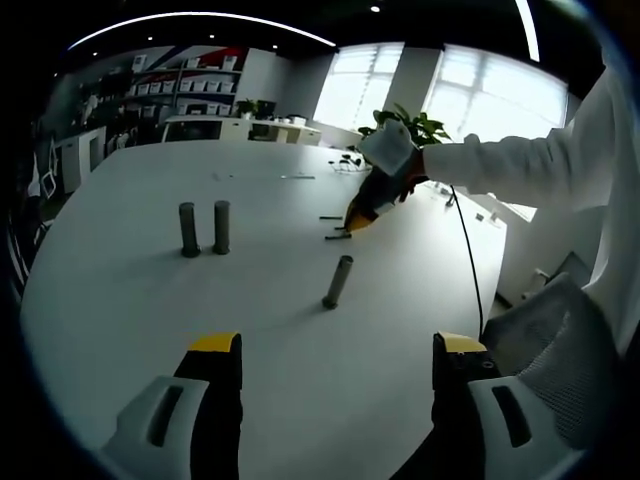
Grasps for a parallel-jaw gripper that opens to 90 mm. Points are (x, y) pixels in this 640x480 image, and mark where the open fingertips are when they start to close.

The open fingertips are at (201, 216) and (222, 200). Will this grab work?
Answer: No

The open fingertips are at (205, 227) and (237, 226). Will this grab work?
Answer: Yes

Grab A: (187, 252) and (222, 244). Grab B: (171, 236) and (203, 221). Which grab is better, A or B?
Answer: B

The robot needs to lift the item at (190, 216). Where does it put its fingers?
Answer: [[172, 231], [203, 227]]

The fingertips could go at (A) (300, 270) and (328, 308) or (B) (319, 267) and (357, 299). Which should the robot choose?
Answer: B

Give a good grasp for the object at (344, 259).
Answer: [[324, 282], [350, 281]]

